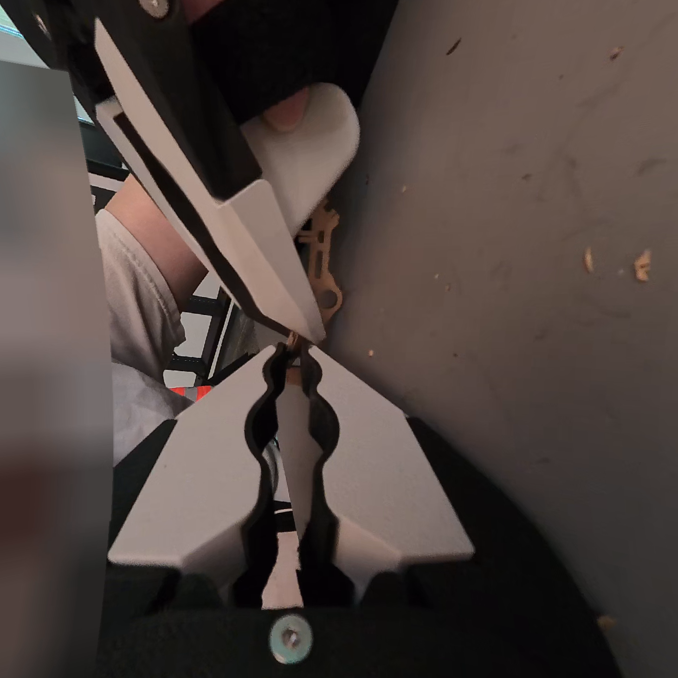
Between the spot at 527,187 and the strip seen at 322,266, the one closer to the camera is the spot at 527,187.
The camera is separated from the spot at 180,434 by 0.08 m.
The distance from the camera to the spot at 439,490 is 0.08 m.
Of the spot at 513,9 and the spot at 576,298, the one with the larger depth is the spot at 513,9.
Checking the spot at 592,545 against the spot at 370,429, the farther from the camera turns out to be the spot at 370,429.
The distance from the spot at 180,434 to the strip seen at 322,266 is 0.09 m.
